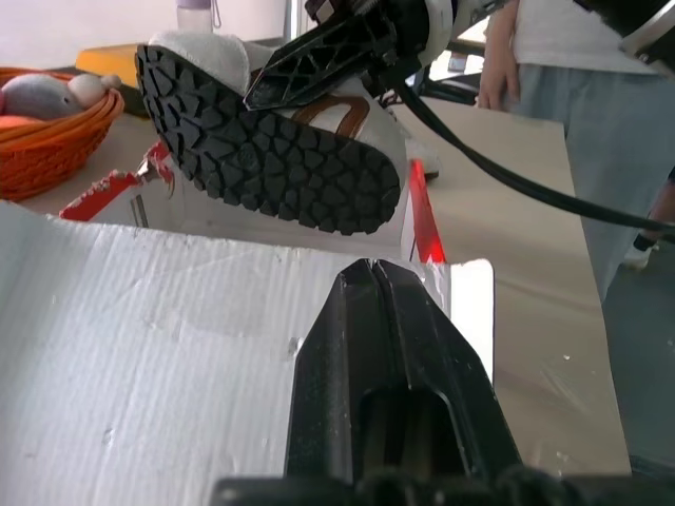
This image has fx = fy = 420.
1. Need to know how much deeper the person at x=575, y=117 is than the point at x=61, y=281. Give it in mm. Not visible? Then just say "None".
Approx. 690 mm.
